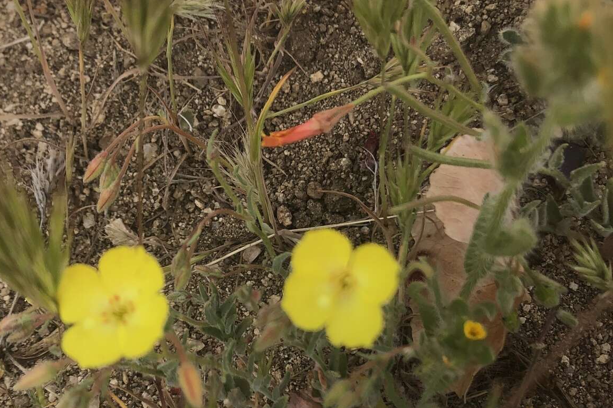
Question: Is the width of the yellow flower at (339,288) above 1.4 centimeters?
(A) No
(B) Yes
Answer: B

